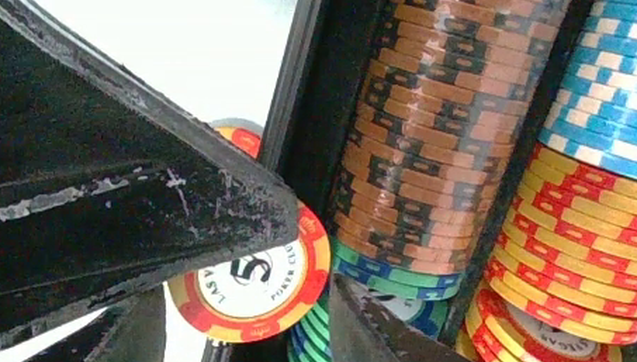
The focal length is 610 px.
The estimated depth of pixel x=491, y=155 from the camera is 14.2 cm.
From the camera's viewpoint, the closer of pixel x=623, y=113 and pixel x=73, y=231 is pixel x=73, y=231.
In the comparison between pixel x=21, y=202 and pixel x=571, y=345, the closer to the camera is pixel x=21, y=202.
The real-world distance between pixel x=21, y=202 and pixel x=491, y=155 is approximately 10.0 cm.
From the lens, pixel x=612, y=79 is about 13.9 cm away.
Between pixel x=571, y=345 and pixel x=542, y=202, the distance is 3.7 cm.
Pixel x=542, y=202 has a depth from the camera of 14.8 cm.
